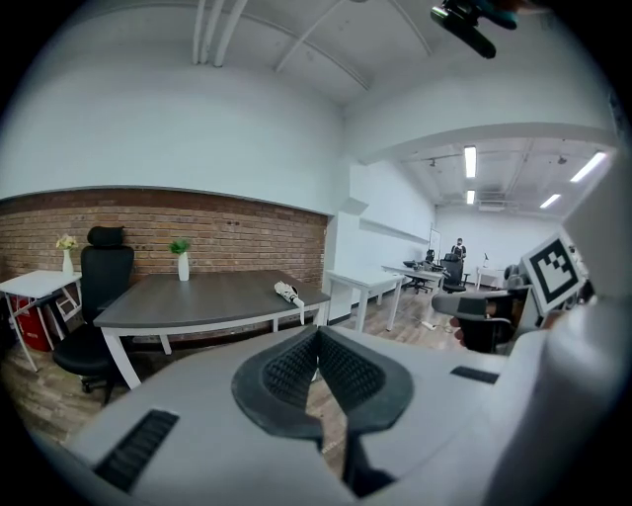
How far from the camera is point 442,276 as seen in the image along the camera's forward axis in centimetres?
193.1

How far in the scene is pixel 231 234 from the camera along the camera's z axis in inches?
49.74

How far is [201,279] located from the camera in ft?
3.16

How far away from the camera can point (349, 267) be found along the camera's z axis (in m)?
1.97

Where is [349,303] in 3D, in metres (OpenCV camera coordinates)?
(0.491, 0.744, 2.069)

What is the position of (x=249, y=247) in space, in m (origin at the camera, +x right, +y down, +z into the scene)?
(-0.638, -0.049, 1.376)

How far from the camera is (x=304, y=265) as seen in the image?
5.870 feet

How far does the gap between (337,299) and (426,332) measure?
138.4cm

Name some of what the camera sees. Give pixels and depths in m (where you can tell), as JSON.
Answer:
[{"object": "black office chair", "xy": [99, 286]}, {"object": "red brick wall", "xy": [197, 227], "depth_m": 1.078}, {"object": "green plant", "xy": [181, 262], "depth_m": 0.849}]

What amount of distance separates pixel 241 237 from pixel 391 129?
200.1 centimetres

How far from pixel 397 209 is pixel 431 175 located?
2.05 m

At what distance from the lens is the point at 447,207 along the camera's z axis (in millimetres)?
4826

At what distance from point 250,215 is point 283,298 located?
0.92 m

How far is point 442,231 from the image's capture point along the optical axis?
5.02 metres

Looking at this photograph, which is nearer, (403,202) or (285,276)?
(285,276)

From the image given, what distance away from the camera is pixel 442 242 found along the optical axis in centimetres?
502.4

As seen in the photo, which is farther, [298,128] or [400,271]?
[400,271]
